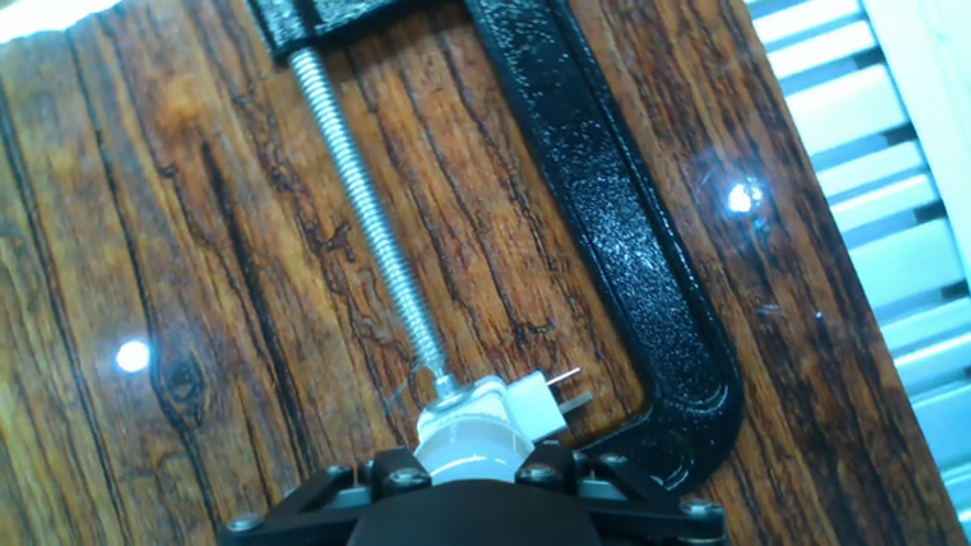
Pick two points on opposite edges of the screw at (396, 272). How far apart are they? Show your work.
Actual span ≈ 17.1 cm
Edge pixels: (300, 51), (449, 393)
Apparent span = sqrt((449 - 300)^2 + (393 - 51)^2) = 373 px
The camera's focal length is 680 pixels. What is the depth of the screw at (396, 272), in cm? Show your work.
Depth = focal length * actual span / apparent span = 680 * 17.1 / 373 = 31.2 cm
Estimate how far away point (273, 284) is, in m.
0.34
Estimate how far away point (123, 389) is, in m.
0.34
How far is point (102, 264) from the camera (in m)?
0.34
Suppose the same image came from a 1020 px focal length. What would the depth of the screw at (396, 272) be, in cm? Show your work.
Depth = focal length * actual span / apparent span = 1020 * 17.1 / 373 = 46.8 cm
